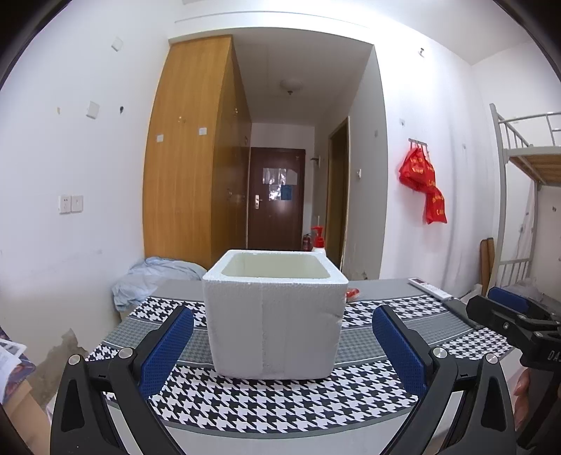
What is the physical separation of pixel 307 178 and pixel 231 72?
2.65 metres

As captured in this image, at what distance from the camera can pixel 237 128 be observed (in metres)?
2.26

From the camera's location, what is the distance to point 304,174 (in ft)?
12.87

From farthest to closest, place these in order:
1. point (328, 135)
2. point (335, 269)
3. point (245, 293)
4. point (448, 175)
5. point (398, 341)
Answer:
point (328, 135) → point (448, 175) → point (335, 269) → point (245, 293) → point (398, 341)

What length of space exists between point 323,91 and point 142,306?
2.99 meters

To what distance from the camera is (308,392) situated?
0.25 meters

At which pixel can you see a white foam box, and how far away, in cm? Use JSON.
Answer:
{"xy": [275, 315], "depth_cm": 24.9}

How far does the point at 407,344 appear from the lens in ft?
0.24

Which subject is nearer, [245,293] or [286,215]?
[245,293]

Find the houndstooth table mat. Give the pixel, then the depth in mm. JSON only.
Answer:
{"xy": [274, 396], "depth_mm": 243}

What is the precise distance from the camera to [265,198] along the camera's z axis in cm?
396.1

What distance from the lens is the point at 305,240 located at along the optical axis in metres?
3.98

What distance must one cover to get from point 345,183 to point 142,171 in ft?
7.22

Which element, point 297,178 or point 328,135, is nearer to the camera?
point 328,135

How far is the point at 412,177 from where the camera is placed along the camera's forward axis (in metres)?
1.30

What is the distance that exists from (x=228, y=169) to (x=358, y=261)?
1.55 m

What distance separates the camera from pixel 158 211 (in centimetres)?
143.8

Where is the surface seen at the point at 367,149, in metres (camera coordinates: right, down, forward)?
(0.762, -0.839, 1.681)

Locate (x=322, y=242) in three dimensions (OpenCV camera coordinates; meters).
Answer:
(0.101, -0.003, 0.529)
